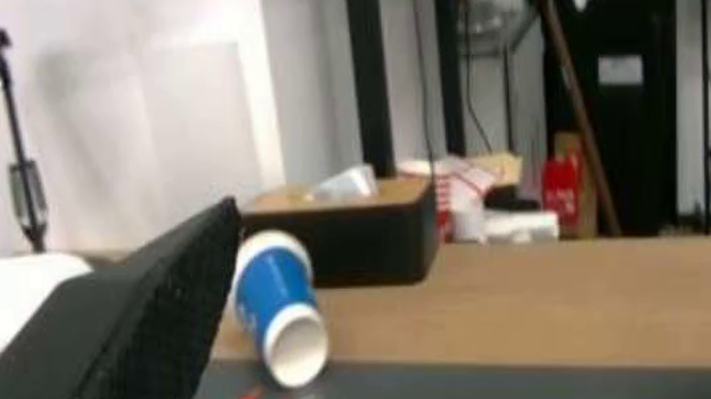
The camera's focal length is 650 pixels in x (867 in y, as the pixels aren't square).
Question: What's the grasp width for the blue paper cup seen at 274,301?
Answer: 8 cm.

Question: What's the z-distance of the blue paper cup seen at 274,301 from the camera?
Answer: 61 cm.

